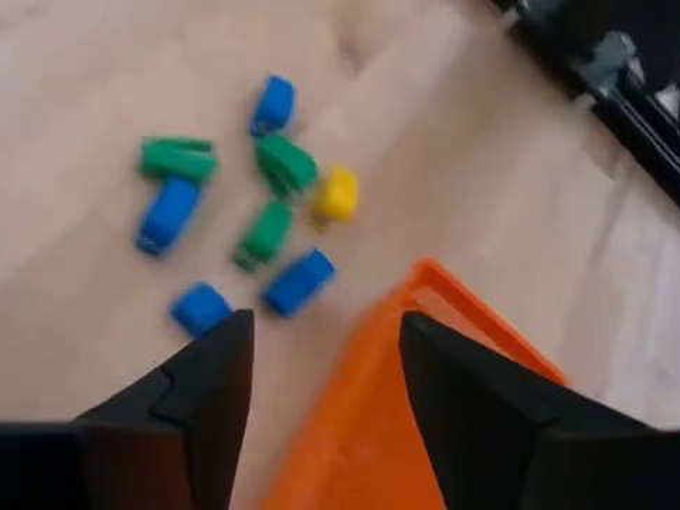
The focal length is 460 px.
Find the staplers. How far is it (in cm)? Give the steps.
Position in the image: (268, 234)
Opposite edges: (246, 266), (287, 205)
Span in pixels = √((287 - 246)² + (266 - 205)²) = 73 px
True span ≈ 3.9 cm
Depth = focal length × true span / span in pixels = 460 × 3.9 / 73 = 24.6 cm
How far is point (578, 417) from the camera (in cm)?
6.1
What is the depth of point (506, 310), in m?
0.32
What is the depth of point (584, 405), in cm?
6.4
